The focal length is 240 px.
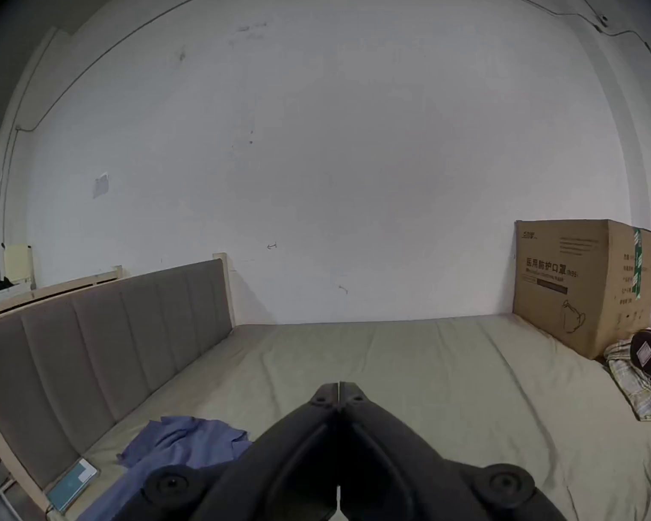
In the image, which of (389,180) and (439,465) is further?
(389,180)

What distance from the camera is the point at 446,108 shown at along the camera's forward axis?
98.8cm

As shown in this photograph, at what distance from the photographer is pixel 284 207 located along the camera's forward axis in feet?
3.702

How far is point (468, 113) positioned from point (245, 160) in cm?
116.1

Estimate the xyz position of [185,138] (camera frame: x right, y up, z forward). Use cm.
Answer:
(-79.5, 71.1, 114.4)

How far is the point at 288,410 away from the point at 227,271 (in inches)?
33.43

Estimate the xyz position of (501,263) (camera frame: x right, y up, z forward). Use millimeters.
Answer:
(905, 6, 1040)

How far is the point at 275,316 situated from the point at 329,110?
106.0 cm

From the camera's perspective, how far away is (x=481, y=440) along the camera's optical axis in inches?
12.74

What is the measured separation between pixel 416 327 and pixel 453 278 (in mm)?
319

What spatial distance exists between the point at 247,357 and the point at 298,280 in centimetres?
45.3

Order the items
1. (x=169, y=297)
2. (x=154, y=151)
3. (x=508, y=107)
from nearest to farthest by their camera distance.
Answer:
(x=169, y=297) → (x=508, y=107) → (x=154, y=151)

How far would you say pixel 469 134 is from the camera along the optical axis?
0.990 metres

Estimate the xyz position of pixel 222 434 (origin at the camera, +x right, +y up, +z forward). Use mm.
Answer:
(-230, -371, 406)

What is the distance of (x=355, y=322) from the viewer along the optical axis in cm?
114.5

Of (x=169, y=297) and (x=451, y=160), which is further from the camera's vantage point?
(x=451, y=160)

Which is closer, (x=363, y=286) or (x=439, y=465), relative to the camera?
(x=439, y=465)

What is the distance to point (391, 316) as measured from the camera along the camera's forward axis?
112.6 cm

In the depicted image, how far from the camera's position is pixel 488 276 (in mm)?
1054

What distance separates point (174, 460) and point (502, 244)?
1.489 m

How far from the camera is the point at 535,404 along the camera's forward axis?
14.52 inches

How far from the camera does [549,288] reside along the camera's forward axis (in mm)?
748

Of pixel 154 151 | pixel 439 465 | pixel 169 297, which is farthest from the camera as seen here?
pixel 154 151
